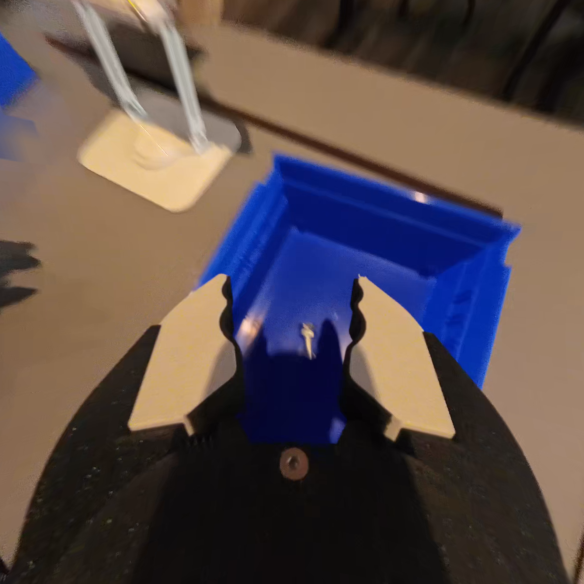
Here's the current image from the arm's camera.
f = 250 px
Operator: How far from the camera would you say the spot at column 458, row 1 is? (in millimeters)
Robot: Maybe 1513mm.
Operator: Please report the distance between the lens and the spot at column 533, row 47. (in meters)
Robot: Approximately 1.194m.
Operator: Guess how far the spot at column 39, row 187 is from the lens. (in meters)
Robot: Its depth is about 0.392m.
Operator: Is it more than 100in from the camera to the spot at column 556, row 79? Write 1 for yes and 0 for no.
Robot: 0
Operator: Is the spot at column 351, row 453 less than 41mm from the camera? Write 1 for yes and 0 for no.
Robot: 0
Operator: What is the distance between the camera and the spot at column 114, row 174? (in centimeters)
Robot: Close to 37.9cm.
